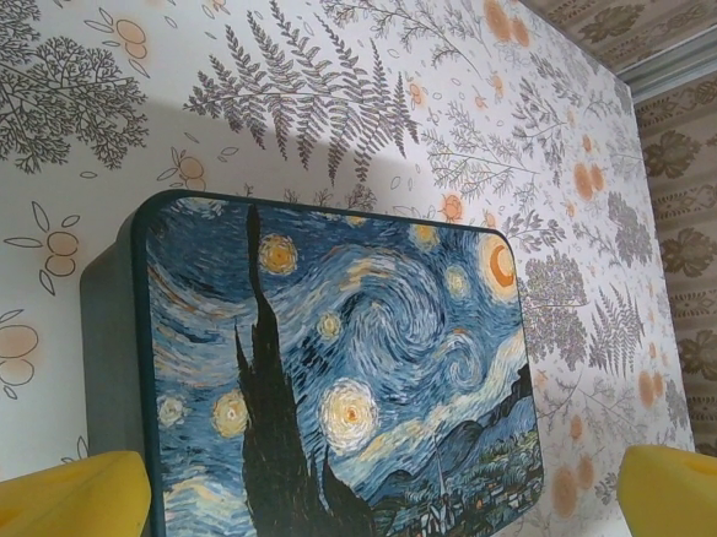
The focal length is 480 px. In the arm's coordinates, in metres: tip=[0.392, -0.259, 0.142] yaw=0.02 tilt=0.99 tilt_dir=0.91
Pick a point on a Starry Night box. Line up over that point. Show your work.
Starry Night box: at (312, 370)
Going straight down, the gripper lands at: (258, 457)
Error right in the image ≈ 0.016 m
Error up in the image ≈ 0.024 m
Image right, in the arm's axes = (cos(yaw), sin(yaw)) = (cos(0.02), sin(0.02)) = (1.000, 0.020)
Image up, in the arm's axes = (-sin(yaw), cos(yaw)) = (-0.020, 1.000)
Move = error right × image right + error up × image up = 0.016 × (1.000, 0.020) + 0.024 × (-0.020, 1.000) = (0.016, 0.024) m
Goal = tip + move = (0.392, -0.259) + (0.016, 0.024) = (0.408, -0.235) m
Length of the move = √(0.016² + 0.024²) = 0.029 m
Lined up already (within 0.02 m)? 0.029 ≥ 0.02, so no
